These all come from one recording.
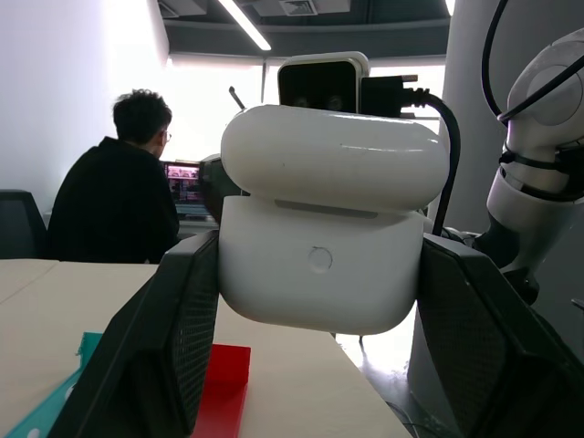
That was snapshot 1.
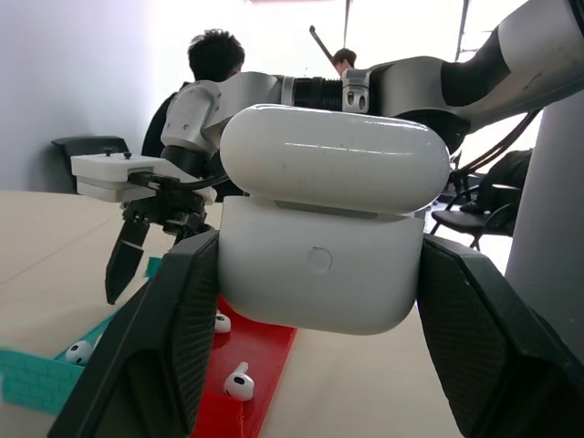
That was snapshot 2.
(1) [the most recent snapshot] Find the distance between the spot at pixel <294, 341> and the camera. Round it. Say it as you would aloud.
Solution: thirty centimetres
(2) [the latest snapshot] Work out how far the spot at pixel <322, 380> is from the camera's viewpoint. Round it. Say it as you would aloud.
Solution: twenty-five centimetres
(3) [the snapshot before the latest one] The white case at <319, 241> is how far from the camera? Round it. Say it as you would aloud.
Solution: nine centimetres
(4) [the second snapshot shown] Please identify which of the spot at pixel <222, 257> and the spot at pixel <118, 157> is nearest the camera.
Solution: the spot at pixel <222, 257>
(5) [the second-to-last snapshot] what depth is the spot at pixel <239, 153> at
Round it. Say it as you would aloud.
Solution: eight centimetres
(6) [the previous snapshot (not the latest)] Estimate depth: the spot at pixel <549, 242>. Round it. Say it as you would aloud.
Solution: thirty centimetres
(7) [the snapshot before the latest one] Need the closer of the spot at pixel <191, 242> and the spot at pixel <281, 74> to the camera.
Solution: the spot at pixel <191, 242>
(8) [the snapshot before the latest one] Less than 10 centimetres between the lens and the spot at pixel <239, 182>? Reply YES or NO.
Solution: YES
